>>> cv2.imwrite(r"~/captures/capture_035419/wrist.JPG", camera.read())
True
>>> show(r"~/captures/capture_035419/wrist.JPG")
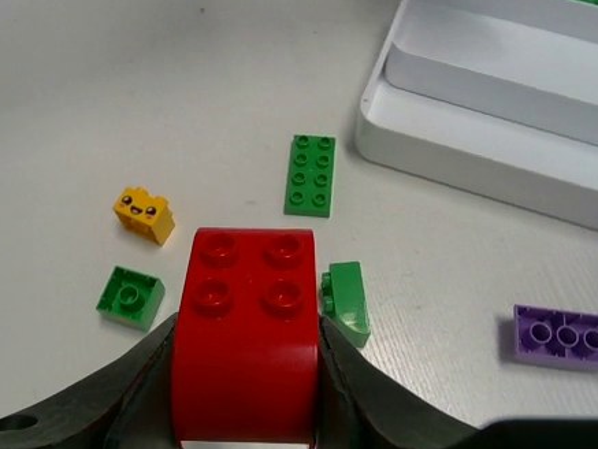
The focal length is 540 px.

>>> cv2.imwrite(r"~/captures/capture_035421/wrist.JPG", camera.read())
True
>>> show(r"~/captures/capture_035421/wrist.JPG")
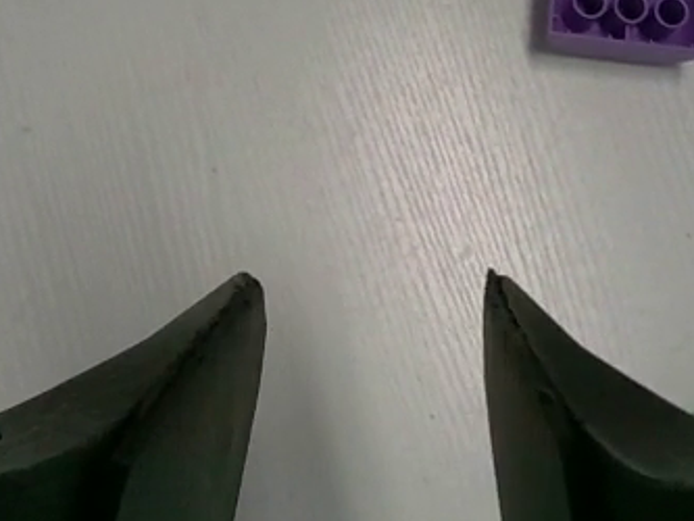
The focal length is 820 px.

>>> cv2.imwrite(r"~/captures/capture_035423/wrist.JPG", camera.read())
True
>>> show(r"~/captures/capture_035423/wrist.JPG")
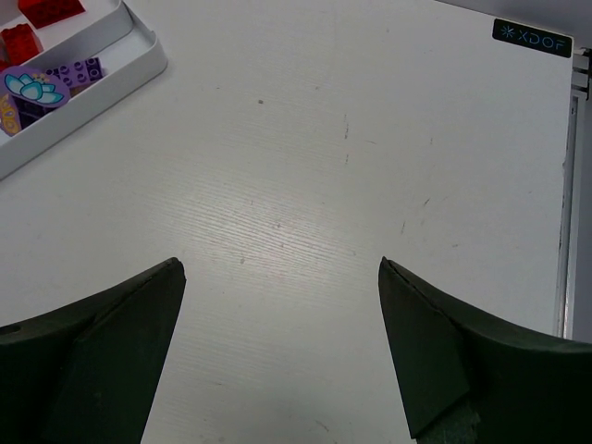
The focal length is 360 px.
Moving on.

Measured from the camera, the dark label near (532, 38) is 48.8 centimeters away.
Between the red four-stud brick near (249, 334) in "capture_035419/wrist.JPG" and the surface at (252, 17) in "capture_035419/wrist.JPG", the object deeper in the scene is the surface at (252, 17) in "capture_035419/wrist.JPG".
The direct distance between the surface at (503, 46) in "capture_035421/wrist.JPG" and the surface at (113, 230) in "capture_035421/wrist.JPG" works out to 16.7 centimeters.
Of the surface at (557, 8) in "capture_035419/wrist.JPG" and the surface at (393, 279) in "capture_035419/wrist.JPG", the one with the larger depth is the surface at (557, 8) in "capture_035419/wrist.JPG".
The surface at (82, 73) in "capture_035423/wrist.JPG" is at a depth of 41.3 centimeters.
